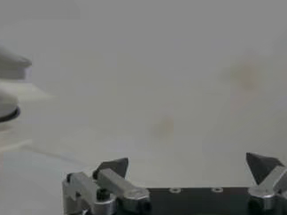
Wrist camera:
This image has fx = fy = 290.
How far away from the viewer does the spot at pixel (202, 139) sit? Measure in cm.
The camera is 71.6 cm from the spot at pixel (202, 139).
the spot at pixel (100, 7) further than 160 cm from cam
no
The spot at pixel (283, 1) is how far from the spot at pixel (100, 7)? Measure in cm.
My estimate is 45.0 cm.
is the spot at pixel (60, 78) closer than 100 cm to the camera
yes
